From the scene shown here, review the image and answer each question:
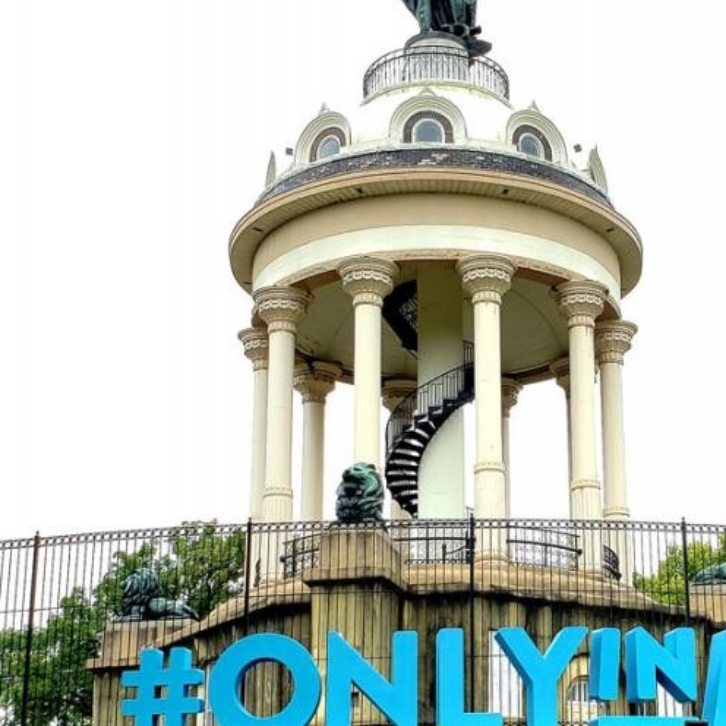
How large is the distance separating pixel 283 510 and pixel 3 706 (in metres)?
13.6

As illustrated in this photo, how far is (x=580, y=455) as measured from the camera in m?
30.1

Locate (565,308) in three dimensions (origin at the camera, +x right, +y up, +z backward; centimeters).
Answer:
(455, 123, -3125)

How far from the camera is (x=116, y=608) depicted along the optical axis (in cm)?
3217

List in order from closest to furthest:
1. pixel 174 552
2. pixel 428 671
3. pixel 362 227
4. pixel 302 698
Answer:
1. pixel 302 698
2. pixel 428 671
3. pixel 362 227
4. pixel 174 552

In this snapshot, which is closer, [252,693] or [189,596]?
[252,693]

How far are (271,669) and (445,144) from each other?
477 inches

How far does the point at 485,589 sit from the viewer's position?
82.7 feet

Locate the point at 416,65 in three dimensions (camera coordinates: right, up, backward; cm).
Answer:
(134, 750, -3491)

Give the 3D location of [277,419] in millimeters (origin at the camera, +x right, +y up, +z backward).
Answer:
(-1851, -1213, -30679)

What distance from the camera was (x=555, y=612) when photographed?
26.0 metres

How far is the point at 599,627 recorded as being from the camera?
26405mm

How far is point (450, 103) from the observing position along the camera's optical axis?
31240 millimetres

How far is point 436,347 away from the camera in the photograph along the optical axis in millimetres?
32460

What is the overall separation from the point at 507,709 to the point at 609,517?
760 cm

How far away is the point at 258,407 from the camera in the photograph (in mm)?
33209

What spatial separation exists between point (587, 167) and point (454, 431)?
288 inches

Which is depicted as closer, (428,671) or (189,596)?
(428,671)

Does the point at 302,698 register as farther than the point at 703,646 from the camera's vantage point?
No

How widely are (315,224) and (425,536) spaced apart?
7.61m

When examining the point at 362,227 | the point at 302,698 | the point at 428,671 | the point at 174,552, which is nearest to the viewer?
the point at 302,698

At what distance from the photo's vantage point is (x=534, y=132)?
106 ft

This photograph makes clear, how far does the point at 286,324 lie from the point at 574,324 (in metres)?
6.45
